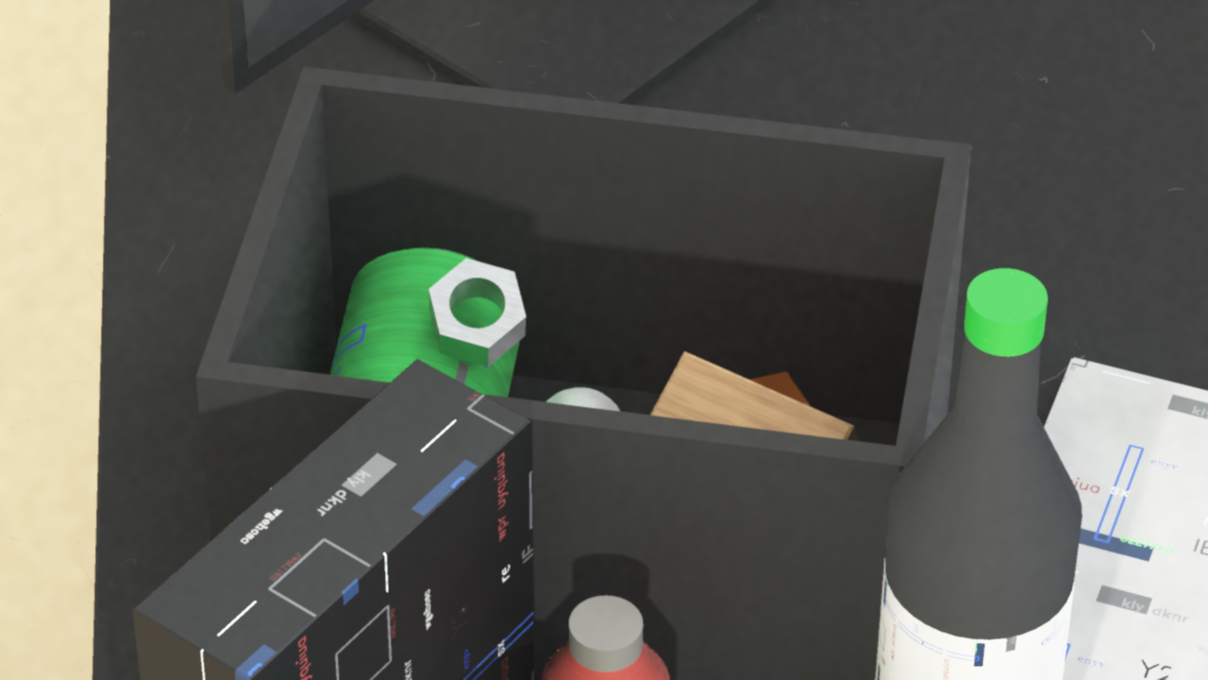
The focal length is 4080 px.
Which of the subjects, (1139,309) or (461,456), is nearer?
(461,456)

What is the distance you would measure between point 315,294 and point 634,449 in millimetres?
250

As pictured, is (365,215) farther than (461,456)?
Yes

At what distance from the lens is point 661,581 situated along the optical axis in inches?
67.71

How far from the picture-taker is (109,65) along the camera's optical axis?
2.087m

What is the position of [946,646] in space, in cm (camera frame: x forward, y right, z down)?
(161.4, 13.5, 12.1)

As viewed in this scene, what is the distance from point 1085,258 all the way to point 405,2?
0.383 meters

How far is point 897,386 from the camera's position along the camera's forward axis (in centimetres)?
188.3

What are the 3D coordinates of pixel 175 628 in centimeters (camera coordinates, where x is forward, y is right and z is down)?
(154.4, -16.2, 10.9)

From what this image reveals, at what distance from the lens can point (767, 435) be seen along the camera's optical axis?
5.444 ft

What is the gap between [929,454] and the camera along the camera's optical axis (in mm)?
1586

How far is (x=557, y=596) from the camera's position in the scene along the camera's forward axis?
5.701ft

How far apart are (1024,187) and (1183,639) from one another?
1.033 ft

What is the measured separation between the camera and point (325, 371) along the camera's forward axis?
6.256ft

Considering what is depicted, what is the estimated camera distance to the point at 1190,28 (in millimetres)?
2110

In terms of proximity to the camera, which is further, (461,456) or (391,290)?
(391,290)

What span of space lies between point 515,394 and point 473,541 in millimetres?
287
